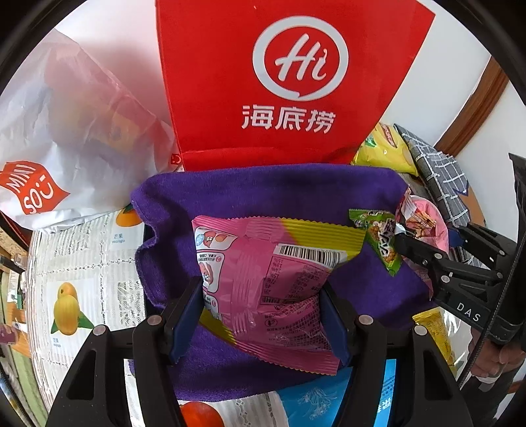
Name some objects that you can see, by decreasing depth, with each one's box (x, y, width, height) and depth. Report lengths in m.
1. yellow snack bag: [351, 123, 67, 54]; 0.262 m
2. purple towel: [132, 164, 299, 237]; 0.135 m

